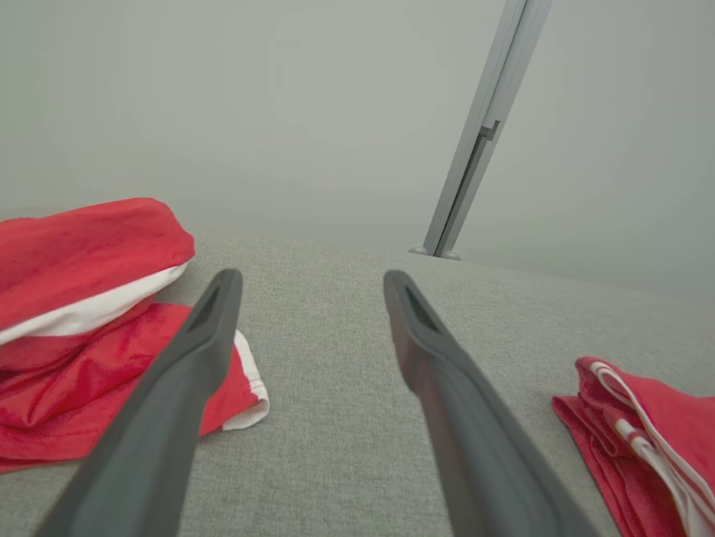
Q: What distance is the spot at pixel column 324, row 20 from the camera at? A rough figure will do.
A: ~56 centimetres
Q: What distance is the spot at pixel column 21, row 336 from the camera at? A rough figure will do.
A: ~17 centimetres
Q: What distance is the spot at pixel column 88, row 146 from the camera at? A rough figure will do.
A: ~63 centimetres
Q: What distance is the spot at pixel column 24, row 468 from the camera at? A rough figure will do.
A: ~16 centimetres
Q: What distance is the spot at pixel column 70, row 40 from the camera at? A rough figure will do.
A: ~55 centimetres
